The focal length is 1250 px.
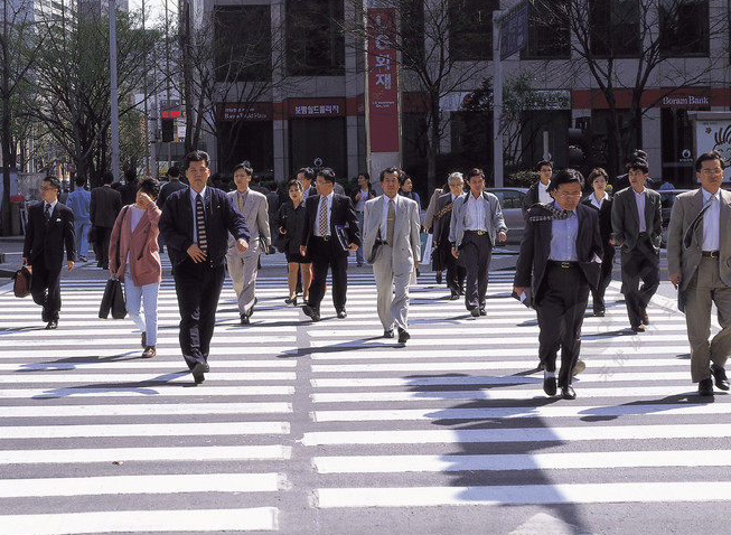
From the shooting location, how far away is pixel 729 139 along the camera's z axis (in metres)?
35.6

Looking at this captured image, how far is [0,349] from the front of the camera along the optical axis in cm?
1311

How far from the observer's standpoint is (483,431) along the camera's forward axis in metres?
8.62

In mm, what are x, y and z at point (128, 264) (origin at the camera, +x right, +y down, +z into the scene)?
(-2319, -25, 12077)

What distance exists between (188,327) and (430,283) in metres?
11.7

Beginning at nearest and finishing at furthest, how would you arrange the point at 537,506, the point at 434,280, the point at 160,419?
the point at 537,506 → the point at 160,419 → the point at 434,280

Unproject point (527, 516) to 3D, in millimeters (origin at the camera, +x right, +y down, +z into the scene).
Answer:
(818, 1259, 6431)

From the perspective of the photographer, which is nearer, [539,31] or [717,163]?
[717,163]

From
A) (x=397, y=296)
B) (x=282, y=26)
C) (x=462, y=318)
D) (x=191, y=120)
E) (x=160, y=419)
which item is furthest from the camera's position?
(x=282, y=26)

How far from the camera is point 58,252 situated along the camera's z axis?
48.5 feet

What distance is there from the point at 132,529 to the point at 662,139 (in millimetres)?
43021

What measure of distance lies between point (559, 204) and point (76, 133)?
35156 mm

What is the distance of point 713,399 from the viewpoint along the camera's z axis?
32.6ft

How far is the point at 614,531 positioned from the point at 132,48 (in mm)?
39028

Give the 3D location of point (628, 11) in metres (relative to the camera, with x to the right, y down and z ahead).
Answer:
(8.89, -8.66, 42.53)

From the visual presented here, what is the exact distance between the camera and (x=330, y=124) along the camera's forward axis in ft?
162

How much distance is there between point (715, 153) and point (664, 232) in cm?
2359

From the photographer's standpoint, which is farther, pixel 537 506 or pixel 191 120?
pixel 191 120

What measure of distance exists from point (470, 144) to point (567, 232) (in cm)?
3260

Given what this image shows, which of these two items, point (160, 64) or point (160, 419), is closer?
point (160, 419)

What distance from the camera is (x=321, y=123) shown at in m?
49.2

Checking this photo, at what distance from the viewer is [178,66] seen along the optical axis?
42921 millimetres

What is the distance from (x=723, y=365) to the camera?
33.7 ft
